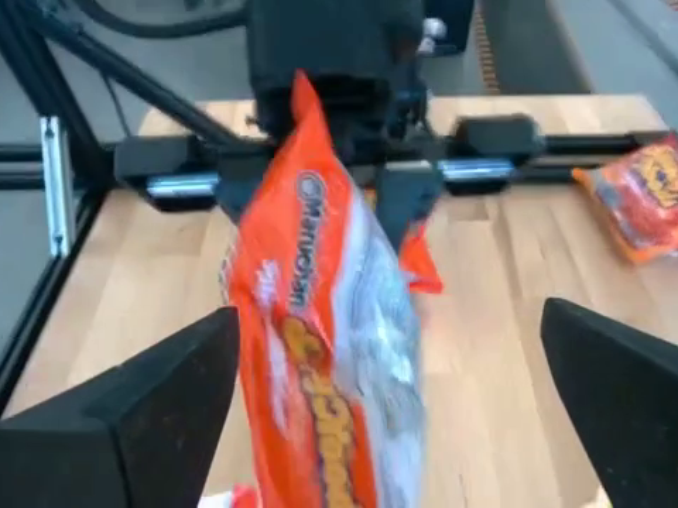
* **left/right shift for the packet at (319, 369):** left by 16 mm
